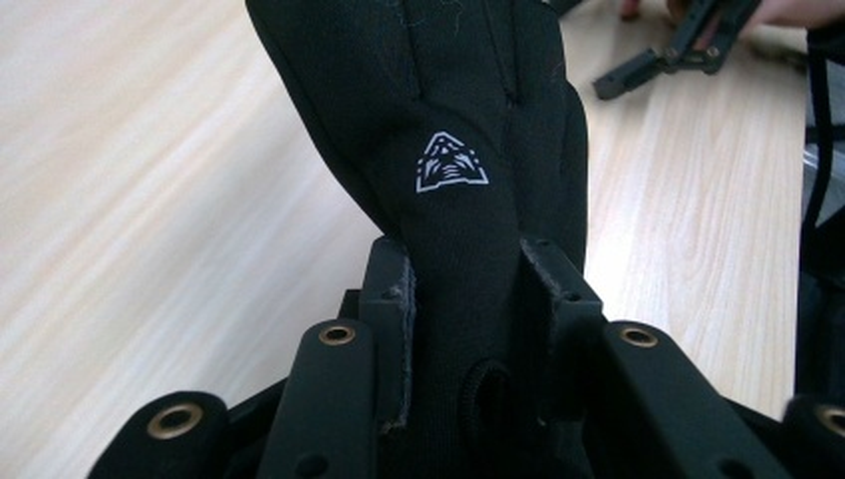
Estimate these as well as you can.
How far does the small white triangular logo seen at (453, 164) lie from the point of view of this shot in centimetres? Digits only.
9.7
How wide is the small white triangular logo seen at (453, 164) where the fingers would close on it in centimetres? Digits only.
1.4
